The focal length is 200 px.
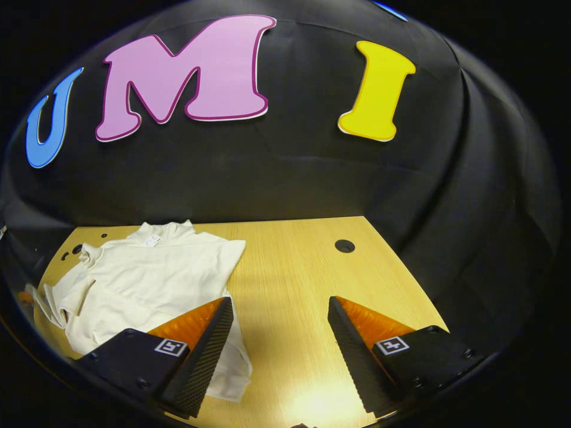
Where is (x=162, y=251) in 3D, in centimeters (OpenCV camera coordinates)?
(-30.3, 10.4, 39.0)

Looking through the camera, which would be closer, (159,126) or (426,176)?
(159,126)

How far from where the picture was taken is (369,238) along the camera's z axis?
505 millimetres

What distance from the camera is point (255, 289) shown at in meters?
0.349

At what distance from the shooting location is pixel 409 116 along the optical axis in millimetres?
343

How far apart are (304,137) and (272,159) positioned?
0.088 meters

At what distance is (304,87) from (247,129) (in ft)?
0.483

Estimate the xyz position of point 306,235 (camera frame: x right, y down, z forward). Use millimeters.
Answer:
(56, 65, 511)

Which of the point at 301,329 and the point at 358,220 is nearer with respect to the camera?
the point at 301,329

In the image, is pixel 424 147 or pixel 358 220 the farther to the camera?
pixel 358 220

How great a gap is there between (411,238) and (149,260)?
0.828 meters

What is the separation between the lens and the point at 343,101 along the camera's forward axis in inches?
12.39

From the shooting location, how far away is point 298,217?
56.6 centimetres

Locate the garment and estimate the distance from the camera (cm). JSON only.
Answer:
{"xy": [147, 267], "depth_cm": 33.8}

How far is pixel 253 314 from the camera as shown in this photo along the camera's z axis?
295 millimetres

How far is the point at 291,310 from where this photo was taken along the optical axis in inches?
12.10

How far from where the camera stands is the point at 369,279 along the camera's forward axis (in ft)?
1.222

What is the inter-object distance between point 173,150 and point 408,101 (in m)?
0.556
